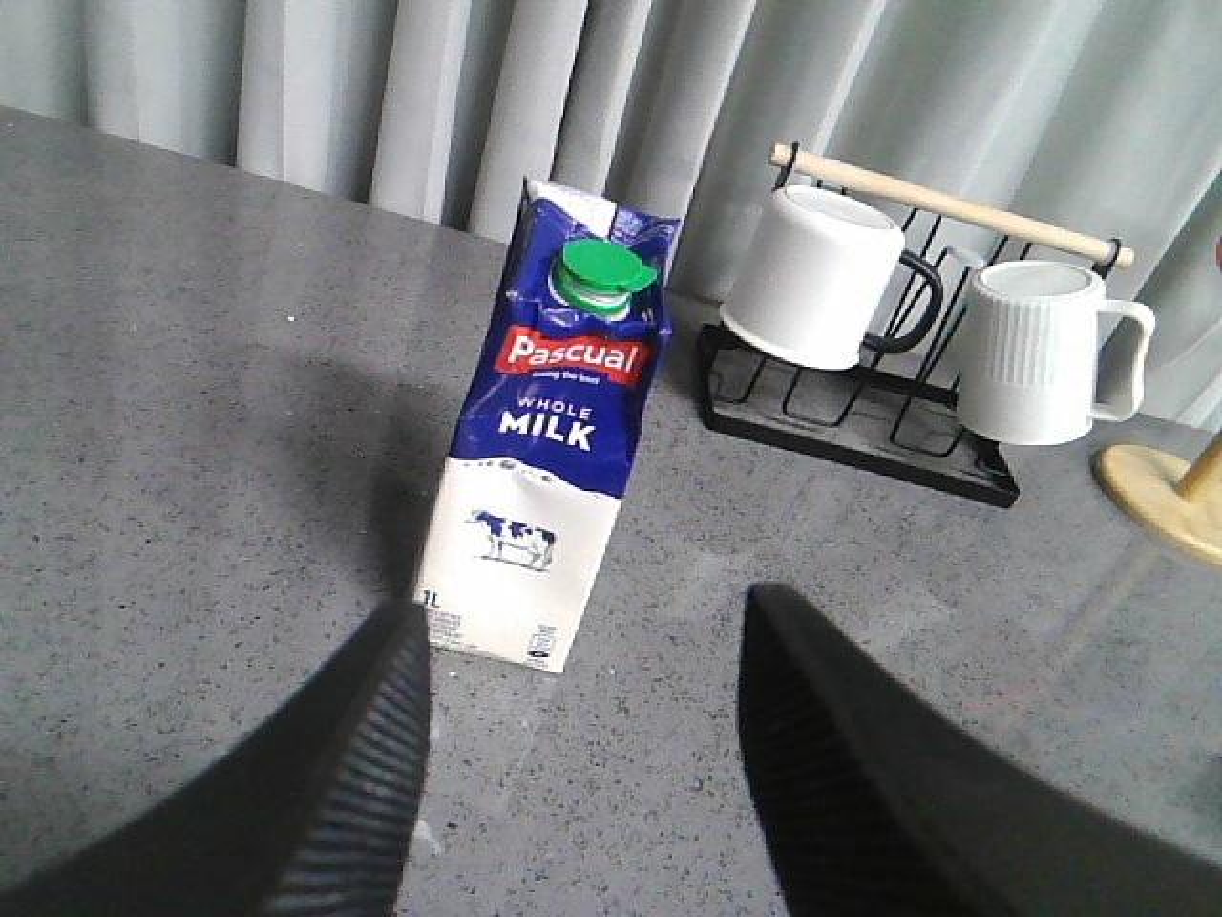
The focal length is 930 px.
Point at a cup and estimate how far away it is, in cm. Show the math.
Pixel: (1028, 335)
Opposite edges: (1054, 262), (1054, 444)
Span in pixels = 444 − 262 = 182 px
True span ≈ 11.4 cm
Depth = focal length × true span ÷ span in pixels = 930 × 11.4 ÷ 182 = 58.3 cm
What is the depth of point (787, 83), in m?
0.73
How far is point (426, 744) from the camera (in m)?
0.11
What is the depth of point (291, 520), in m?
0.46
